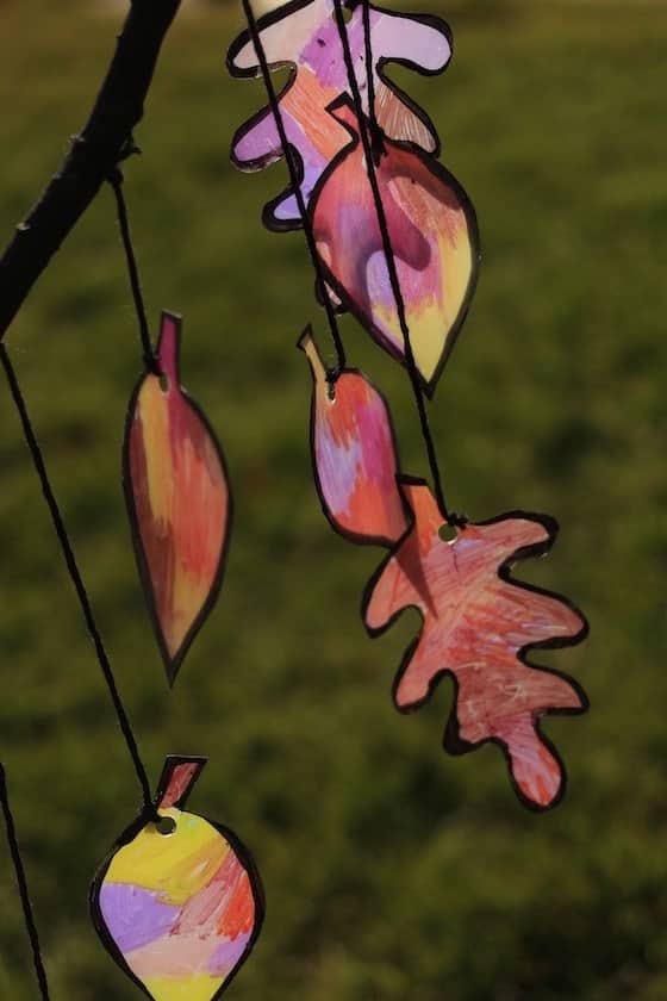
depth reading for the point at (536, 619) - 602 millimeters
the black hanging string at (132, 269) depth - 564 millimeters
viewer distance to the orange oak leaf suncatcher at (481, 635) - 604 millimeters
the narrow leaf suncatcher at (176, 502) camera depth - 584 millimeters
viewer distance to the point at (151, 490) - 578 millimeters
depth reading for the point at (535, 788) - 613 millimeters
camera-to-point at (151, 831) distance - 578 millimeters
